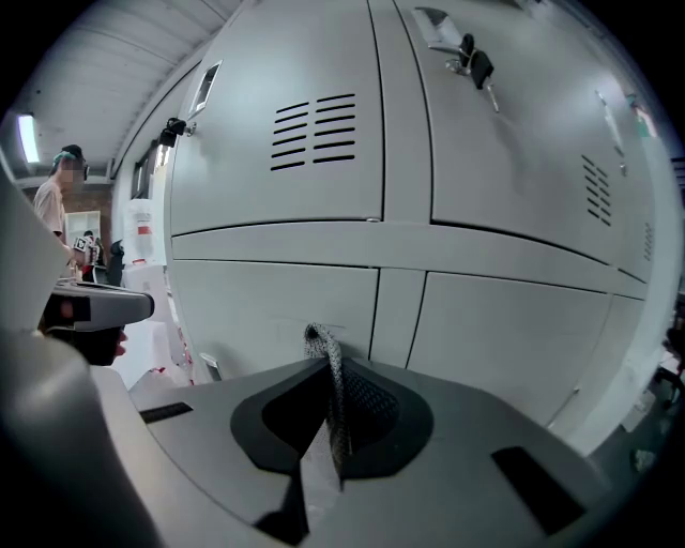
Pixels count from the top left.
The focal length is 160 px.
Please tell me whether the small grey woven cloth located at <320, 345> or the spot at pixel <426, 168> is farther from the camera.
small grey woven cloth located at <320, 345>
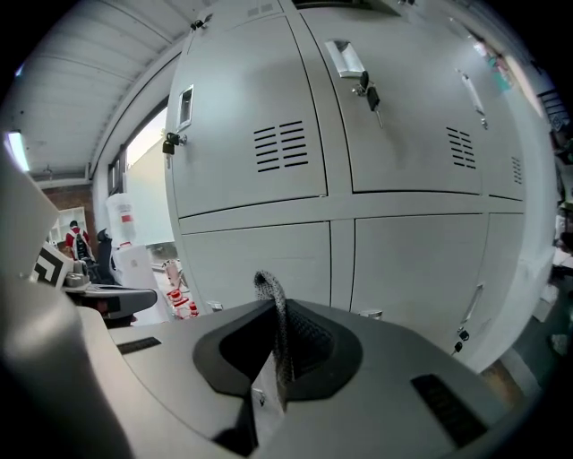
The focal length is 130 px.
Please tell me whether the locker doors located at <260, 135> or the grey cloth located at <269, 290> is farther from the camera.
locker doors
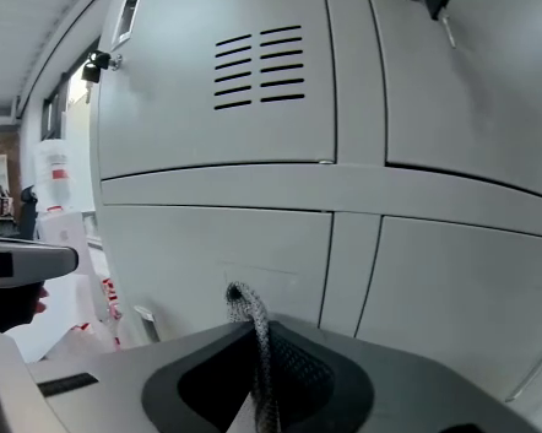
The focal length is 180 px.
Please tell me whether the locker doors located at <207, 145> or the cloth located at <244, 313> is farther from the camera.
locker doors
